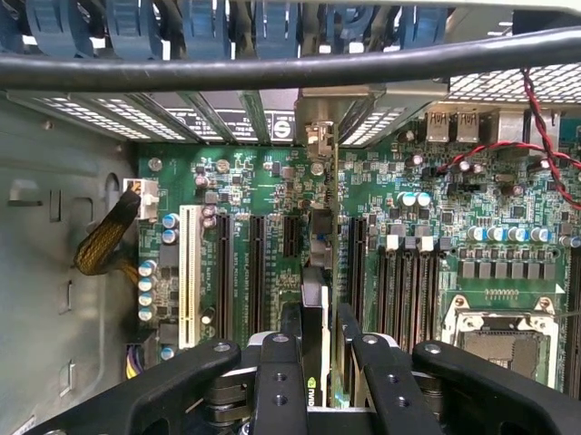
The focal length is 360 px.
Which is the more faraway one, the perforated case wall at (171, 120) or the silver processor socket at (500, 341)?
The silver processor socket, I'd say.
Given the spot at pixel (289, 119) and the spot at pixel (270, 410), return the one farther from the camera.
It would be the spot at pixel (289, 119).
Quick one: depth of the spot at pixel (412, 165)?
I'd say 0.221 m.
